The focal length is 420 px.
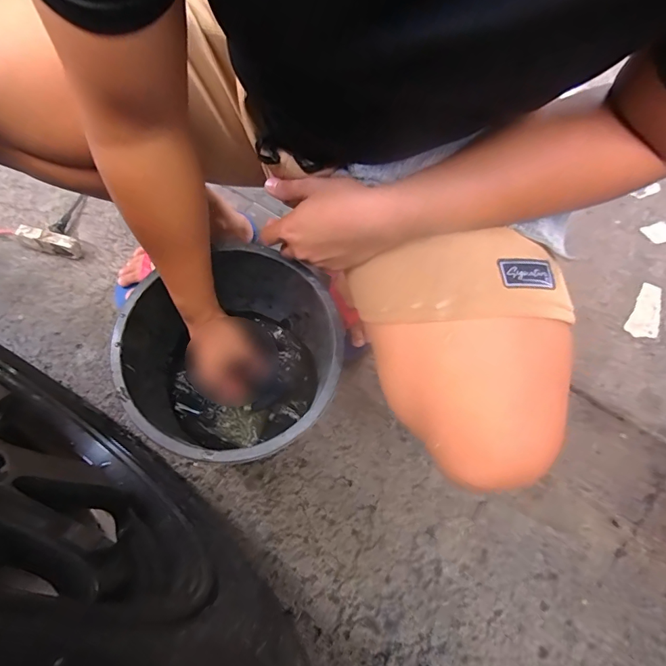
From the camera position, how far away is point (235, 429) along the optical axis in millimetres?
626

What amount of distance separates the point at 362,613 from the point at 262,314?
448 millimetres

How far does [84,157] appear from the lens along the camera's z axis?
1.511ft

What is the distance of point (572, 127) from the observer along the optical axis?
35.5 cm

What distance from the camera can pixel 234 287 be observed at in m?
0.62

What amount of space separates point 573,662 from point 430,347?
0.52m

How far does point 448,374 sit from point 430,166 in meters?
0.19

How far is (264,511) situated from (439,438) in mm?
350

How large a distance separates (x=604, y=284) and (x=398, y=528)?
61.3 cm

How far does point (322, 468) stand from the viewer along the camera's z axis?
0.66 meters

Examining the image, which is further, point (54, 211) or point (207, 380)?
point (54, 211)

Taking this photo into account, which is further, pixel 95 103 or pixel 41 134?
pixel 41 134

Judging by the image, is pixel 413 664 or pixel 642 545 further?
pixel 642 545

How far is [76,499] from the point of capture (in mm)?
403

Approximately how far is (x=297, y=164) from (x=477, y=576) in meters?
0.60

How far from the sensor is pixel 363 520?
0.64 metres

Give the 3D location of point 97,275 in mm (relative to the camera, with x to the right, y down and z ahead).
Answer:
(-437, -107, 742)

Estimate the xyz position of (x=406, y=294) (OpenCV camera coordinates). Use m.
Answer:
(0.069, -0.037, 0.419)

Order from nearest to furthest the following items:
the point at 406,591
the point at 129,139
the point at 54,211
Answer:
1. the point at 129,139
2. the point at 406,591
3. the point at 54,211

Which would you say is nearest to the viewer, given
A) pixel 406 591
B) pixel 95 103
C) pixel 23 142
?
pixel 95 103

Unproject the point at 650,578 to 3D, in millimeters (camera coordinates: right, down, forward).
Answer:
(452, 354, 651)

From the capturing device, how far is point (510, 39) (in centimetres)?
22.0

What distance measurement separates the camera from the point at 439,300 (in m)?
0.40
